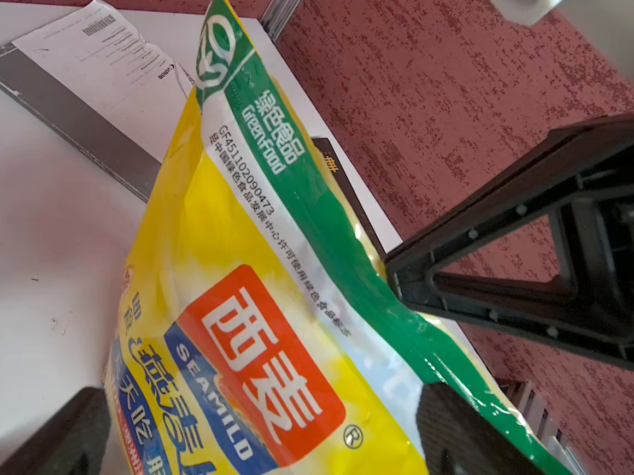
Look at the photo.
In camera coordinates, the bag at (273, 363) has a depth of 0.138 m.
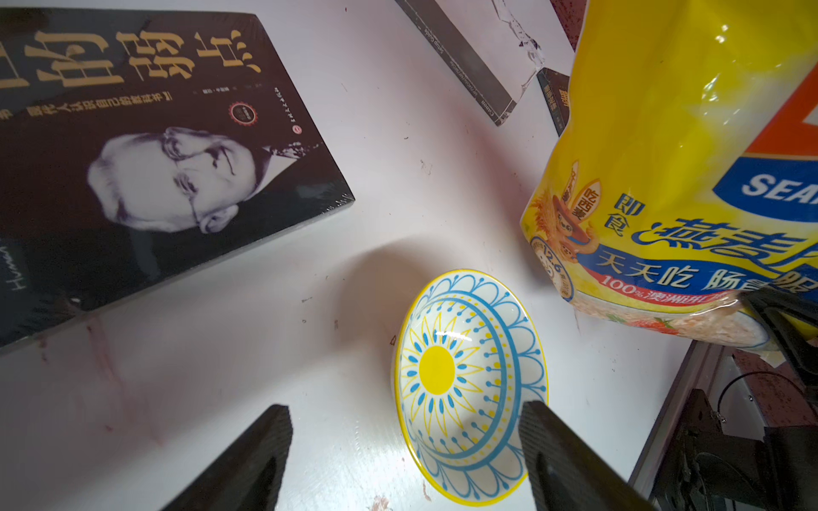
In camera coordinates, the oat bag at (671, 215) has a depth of 0.164 m.
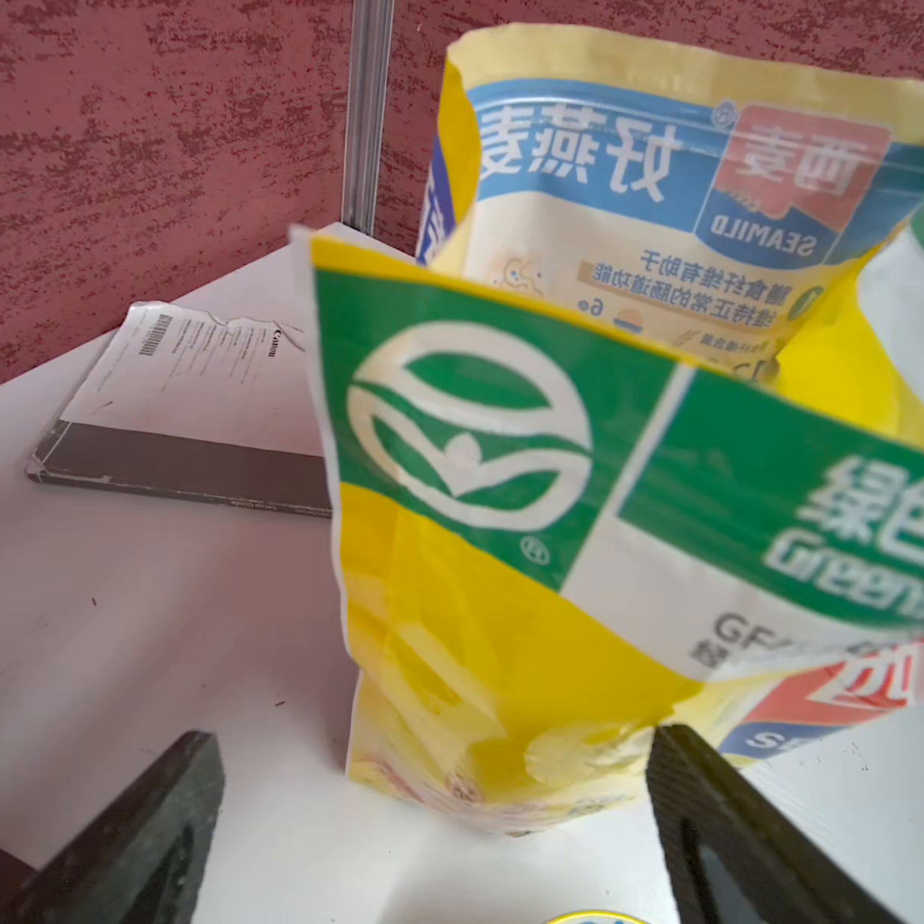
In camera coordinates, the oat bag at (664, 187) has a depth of 0.159 m.
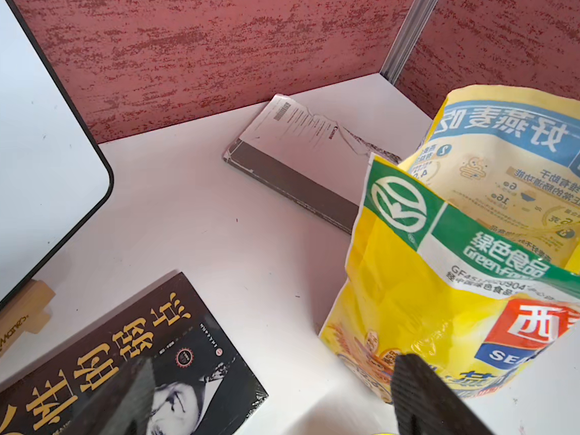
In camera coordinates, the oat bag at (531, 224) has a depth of 0.236 m.
